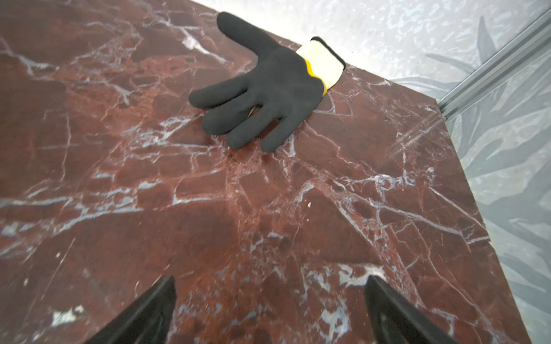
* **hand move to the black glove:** left by 3 millimeters, up by 68 millimeters, forward by 182 millimeters
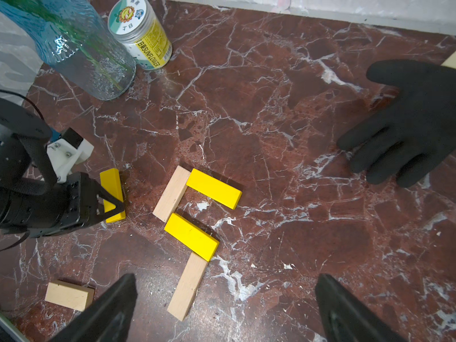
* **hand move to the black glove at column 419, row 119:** right by 259 millimeters, up by 32 millimeters, forward by 199 millimeters
